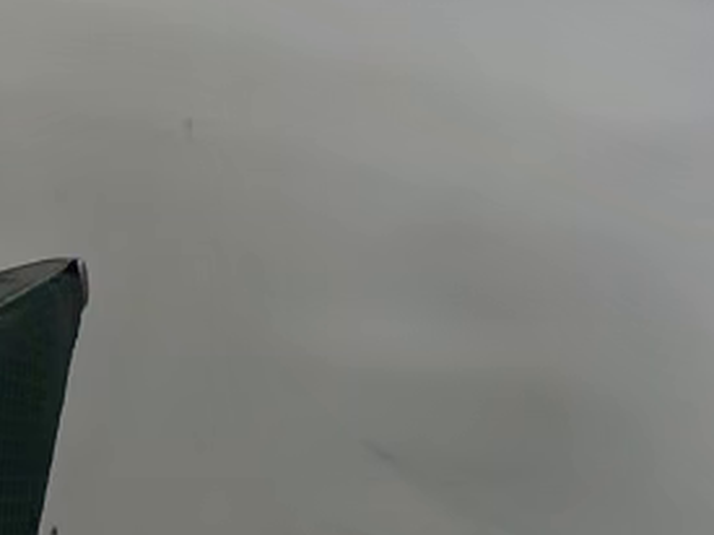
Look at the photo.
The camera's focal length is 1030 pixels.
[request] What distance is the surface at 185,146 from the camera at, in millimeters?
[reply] 183 mm
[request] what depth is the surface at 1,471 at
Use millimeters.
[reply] 79 mm
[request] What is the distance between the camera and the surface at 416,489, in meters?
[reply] 0.143 m
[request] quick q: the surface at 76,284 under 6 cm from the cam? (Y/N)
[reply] N
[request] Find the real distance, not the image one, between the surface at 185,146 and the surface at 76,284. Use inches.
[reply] 3.3 in
